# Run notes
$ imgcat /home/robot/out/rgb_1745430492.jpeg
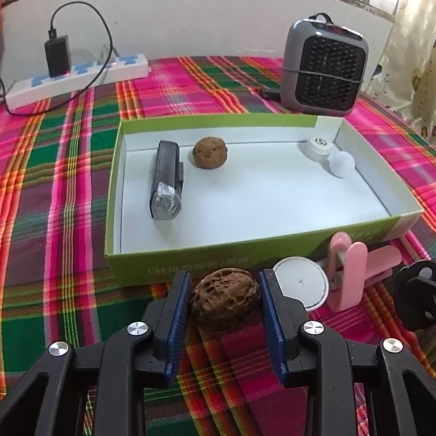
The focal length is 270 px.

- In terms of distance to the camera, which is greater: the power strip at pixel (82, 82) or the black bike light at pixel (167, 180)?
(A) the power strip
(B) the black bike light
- (A) the power strip
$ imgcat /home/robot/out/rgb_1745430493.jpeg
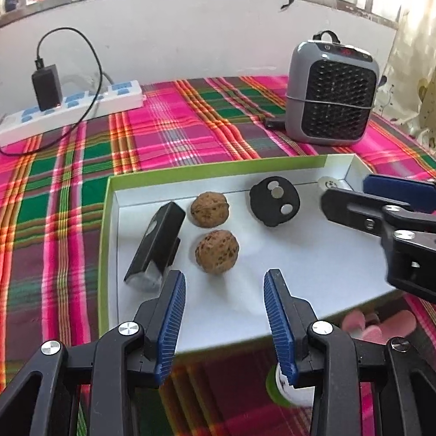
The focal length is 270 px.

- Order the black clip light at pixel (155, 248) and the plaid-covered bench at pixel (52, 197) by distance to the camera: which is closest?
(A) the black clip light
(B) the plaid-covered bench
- (A) the black clip light
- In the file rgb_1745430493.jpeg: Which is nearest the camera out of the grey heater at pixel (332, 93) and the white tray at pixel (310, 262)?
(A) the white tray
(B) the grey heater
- (A) the white tray
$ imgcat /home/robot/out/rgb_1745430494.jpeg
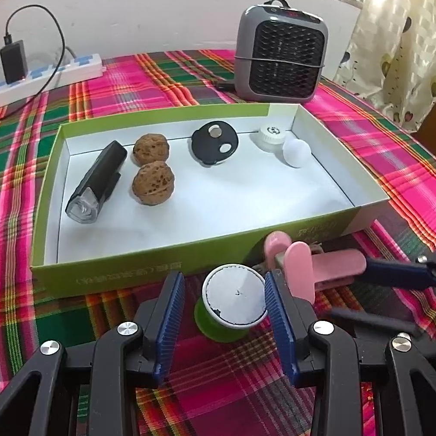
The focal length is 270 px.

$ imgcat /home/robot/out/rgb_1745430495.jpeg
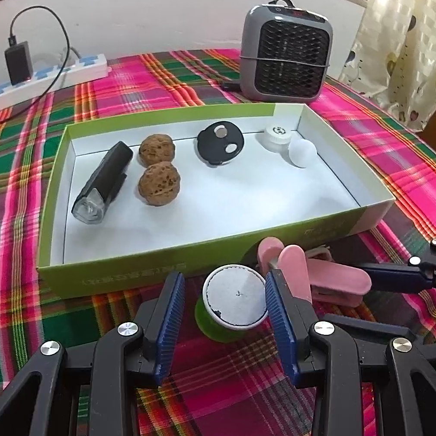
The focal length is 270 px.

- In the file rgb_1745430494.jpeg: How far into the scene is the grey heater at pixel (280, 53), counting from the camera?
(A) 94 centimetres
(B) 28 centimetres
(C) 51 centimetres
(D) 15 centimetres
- (B) 28 centimetres
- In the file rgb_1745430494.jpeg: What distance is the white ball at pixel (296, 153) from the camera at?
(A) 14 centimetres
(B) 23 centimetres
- (B) 23 centimetres
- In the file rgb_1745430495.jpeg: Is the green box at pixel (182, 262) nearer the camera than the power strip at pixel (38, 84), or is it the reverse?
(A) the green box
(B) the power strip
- (A) the green box
